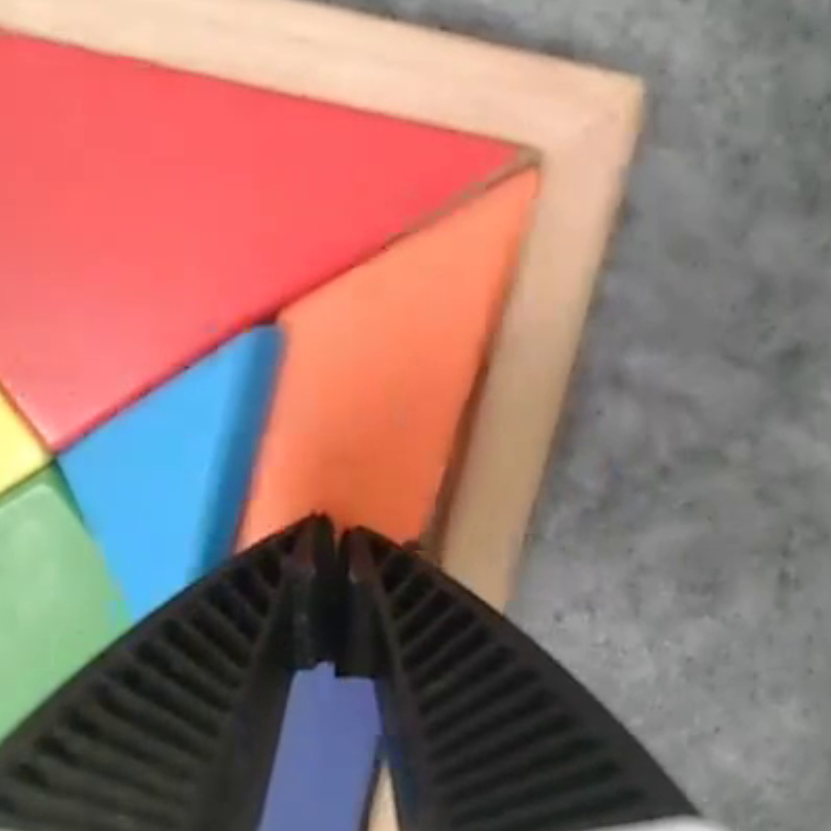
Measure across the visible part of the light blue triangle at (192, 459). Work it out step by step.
Physical span ≈ 2.0 cm
Opposite edges: (150, 394), (236, 526)
Span in the image = √((236 − 150)² + (526 − 394)²) = 158 px
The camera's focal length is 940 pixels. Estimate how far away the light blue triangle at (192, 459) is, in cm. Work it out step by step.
Depth = focal length × physical span / span in the image = 940 × 2.0 / 158 = 11.9 cm
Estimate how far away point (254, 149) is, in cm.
11.1
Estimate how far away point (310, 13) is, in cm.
10.7
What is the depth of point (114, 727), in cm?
8.8
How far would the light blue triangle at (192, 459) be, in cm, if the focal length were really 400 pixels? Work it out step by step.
Depth = focal length × physical span / span in the image = 400 × 2.0 / 158 = 5.1 cm
